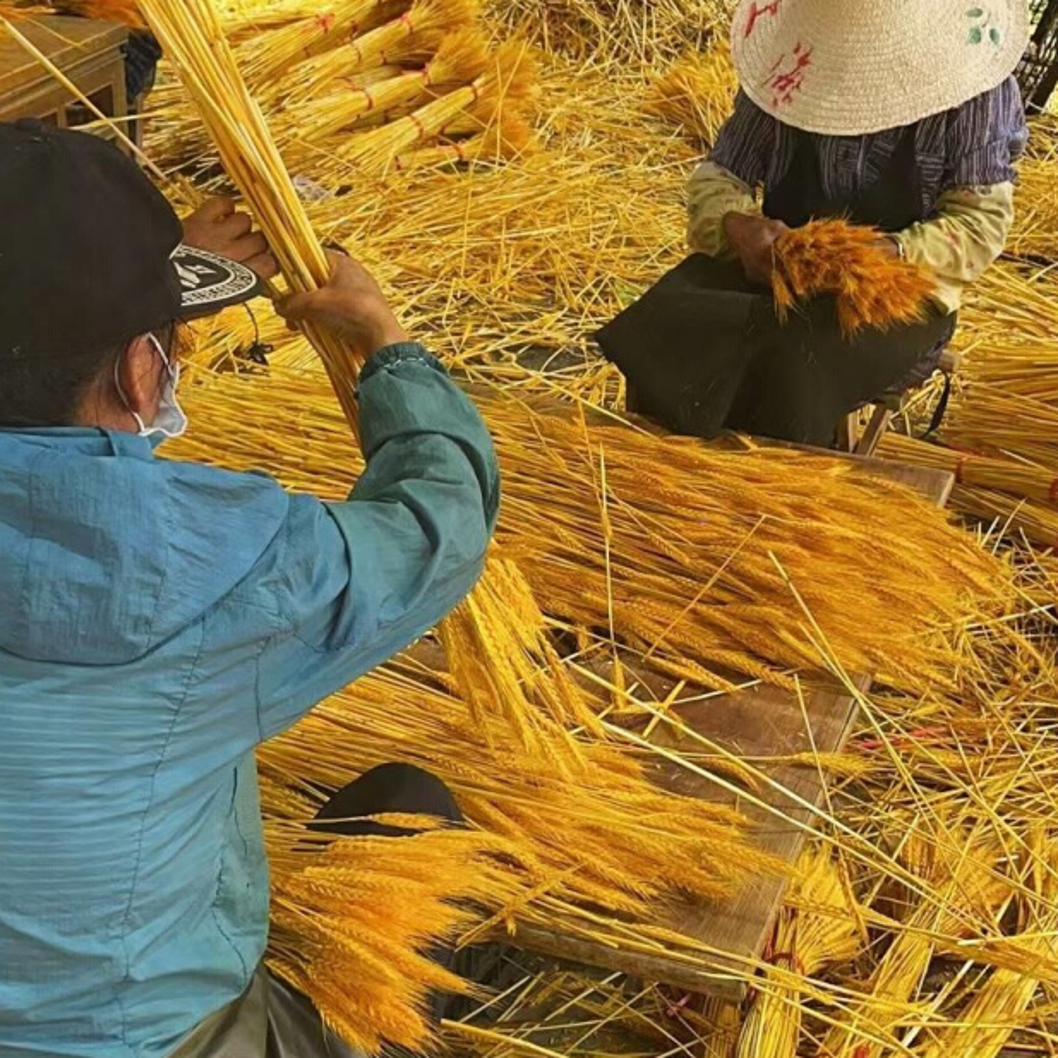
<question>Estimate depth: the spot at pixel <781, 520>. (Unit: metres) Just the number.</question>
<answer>2.10</answer>
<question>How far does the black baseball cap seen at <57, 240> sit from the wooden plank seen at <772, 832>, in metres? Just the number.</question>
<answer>0.81</answer>
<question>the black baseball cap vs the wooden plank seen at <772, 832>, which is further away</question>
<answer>wooden plank</answer>
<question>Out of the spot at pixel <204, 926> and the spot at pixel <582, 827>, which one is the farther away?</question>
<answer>spot at pixel <582, 827></answer>
